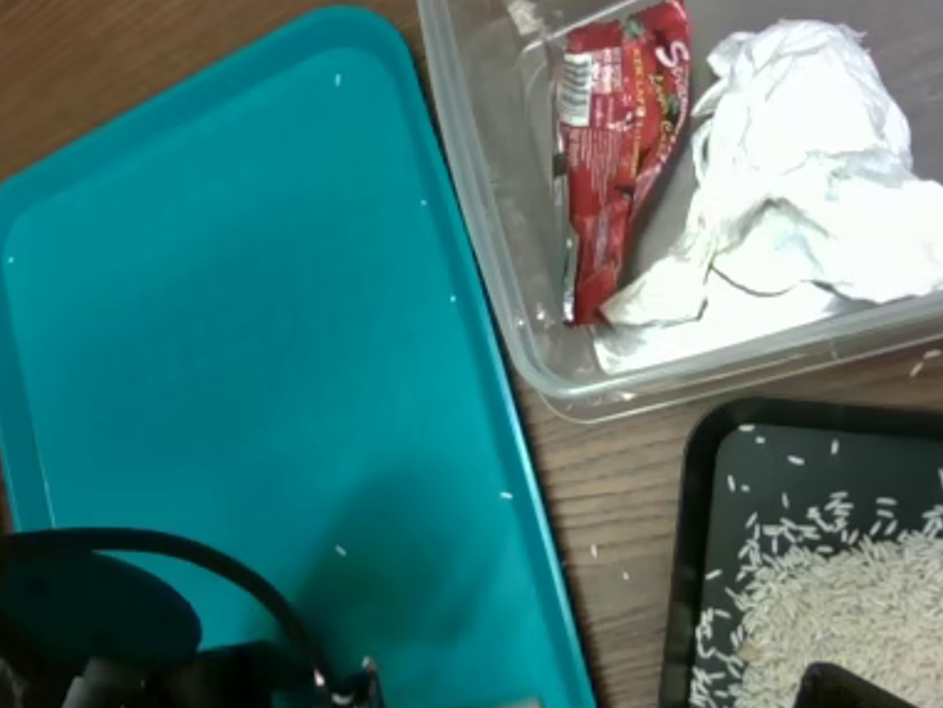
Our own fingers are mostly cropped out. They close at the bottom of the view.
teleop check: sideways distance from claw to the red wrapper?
right by 9 cm
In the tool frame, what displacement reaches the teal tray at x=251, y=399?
left by 8 cm, then down by 10 cm, then forward by 31 cm
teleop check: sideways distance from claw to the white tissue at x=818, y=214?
right by 15 cm
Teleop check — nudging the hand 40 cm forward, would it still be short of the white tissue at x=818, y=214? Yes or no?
no
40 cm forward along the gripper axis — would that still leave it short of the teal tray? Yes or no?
no
